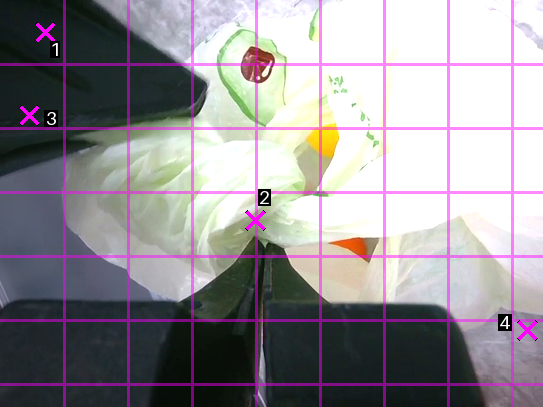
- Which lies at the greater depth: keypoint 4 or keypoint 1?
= keypoint 4
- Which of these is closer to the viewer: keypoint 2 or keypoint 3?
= keypoint 3
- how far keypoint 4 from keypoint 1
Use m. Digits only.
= 0.306
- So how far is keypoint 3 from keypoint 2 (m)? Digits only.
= 0.077
